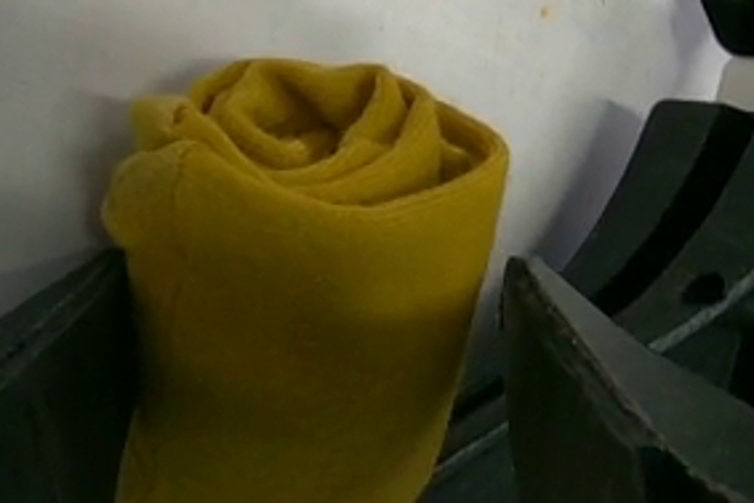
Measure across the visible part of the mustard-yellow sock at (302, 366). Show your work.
Actual size ≈ 4.6 cm
Endpoints: (138, 325), (451, 403)
Size in pixels = √((451 - 138)² + (403 - 325)²) = 323 px
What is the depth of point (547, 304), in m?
0.121
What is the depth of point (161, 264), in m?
0.132
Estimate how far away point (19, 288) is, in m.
0.141
